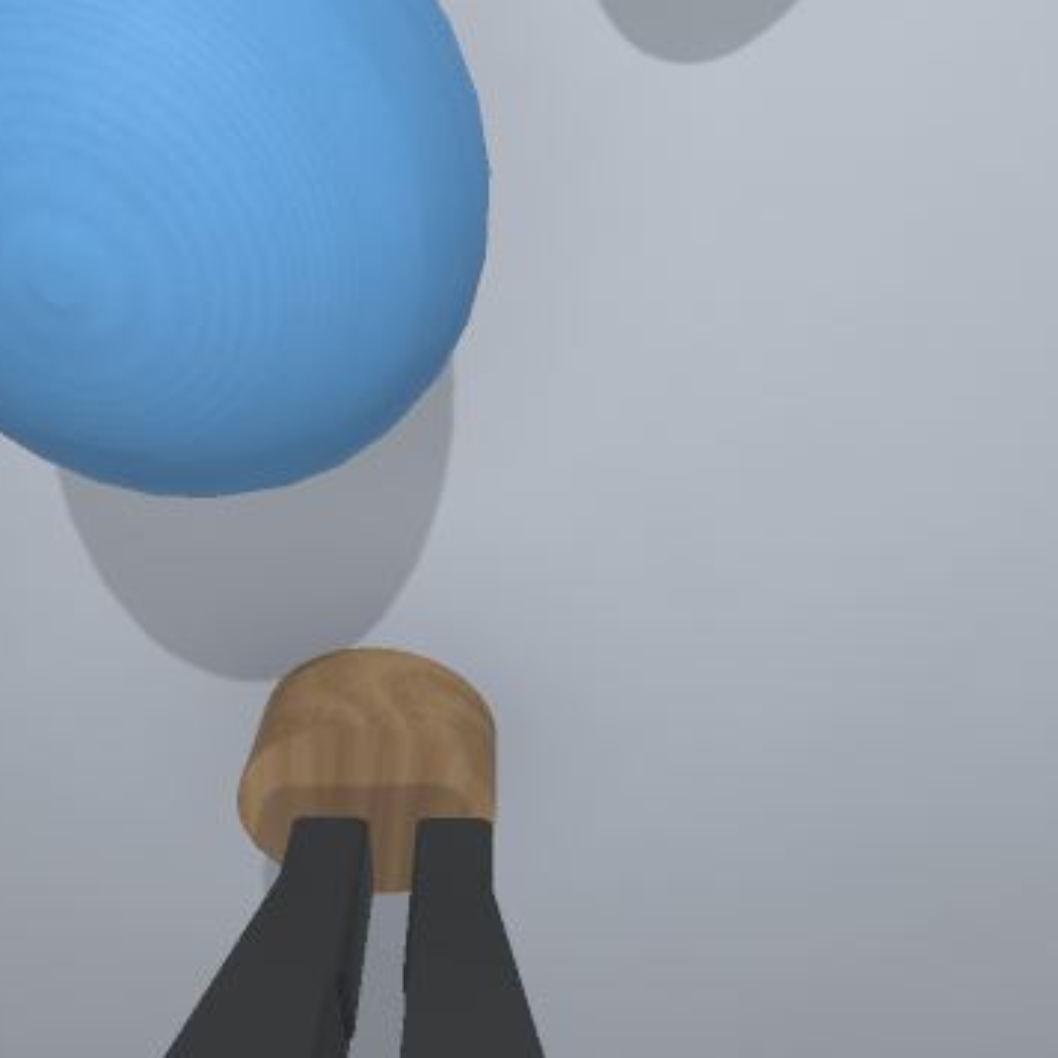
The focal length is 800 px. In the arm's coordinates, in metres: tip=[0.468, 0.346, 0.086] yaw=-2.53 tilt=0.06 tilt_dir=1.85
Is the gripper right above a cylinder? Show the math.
Cylinder: pixel (371, 754)
Spot straight below the gripper: (433, 543)
Gap right in the image: about -0.012 m
Gap up in the image: about -0.034 m
Image right, in the arm's axes = (cos(yaw), sin(yaw)) = (cos(-2.53), sin(-2.53)) = (-0.819, -0.574)
Image up, in the arm's axes = (-sin(yaw), cos(yaw)) = (0.574, -0.819)
Move = gap right * image right + gap up * image up = -0.012 * (-0.819, -0.574) + (-0.034) * (0.574, -0.819) = (-0.010, 0.035) m
Target = tip + move = (0.468, 0.346) + (-0.010, 0.035) = (0.458, 0.381) m
Distance to move = sqrt((-0.010)^2 + 0.035^2) = 0.036 m
Lined up (within 0.02 m)? 0.036 >= 0.02, so no
